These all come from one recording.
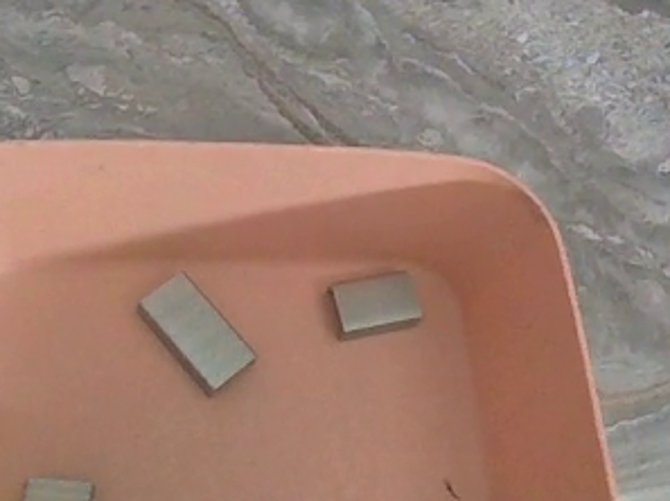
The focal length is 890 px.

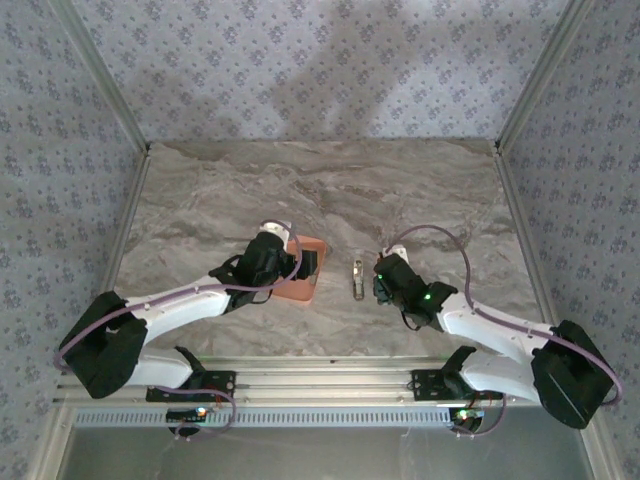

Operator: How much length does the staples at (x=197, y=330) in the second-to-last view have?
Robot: The maximum extent of the staples at (x=197, y=330) in the second-to-last view is roughly 26 millimeters.
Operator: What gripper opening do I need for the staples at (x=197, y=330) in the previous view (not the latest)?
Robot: The real width of the staples at (x=197, y=330) in the previous view (not the latest) is roughly 14 millimeters.
